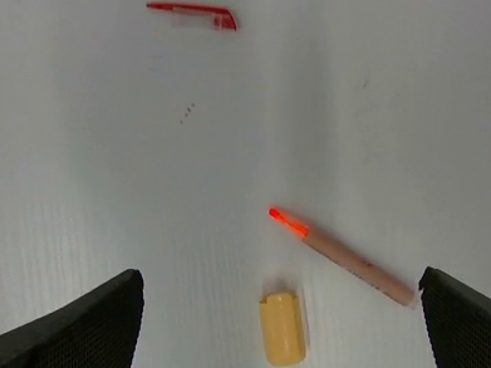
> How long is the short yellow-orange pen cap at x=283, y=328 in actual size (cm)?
about 4.4 cm
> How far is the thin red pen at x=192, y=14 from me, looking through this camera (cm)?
about 28.1 cm
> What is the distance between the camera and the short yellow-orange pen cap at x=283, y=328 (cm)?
about 28.2 cm
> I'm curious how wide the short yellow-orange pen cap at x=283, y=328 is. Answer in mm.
about 26 mm
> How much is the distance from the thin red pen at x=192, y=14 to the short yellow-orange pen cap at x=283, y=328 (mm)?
about 187 mm
